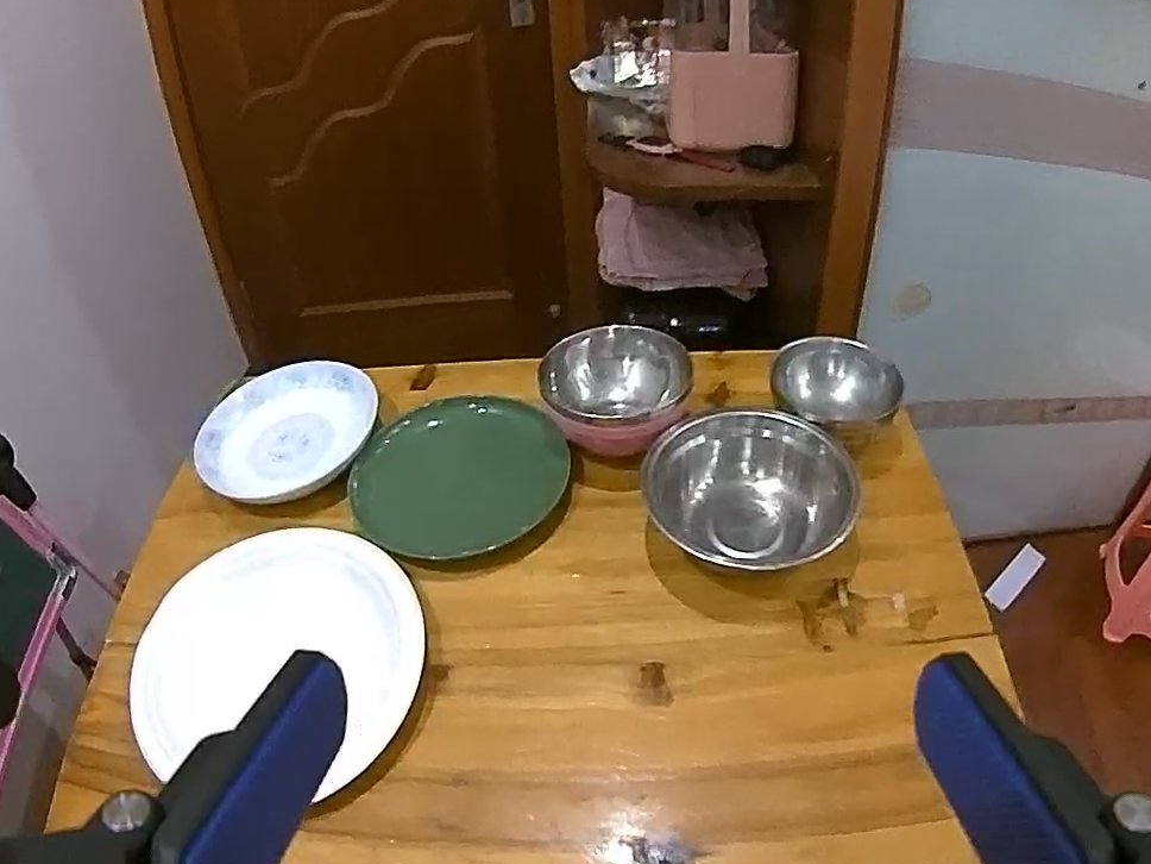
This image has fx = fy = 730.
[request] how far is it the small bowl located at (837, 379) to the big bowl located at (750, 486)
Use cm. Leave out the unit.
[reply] 13.1
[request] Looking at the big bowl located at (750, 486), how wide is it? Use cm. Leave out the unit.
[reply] 15.4
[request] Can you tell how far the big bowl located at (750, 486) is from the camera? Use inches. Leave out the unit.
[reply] 21.3
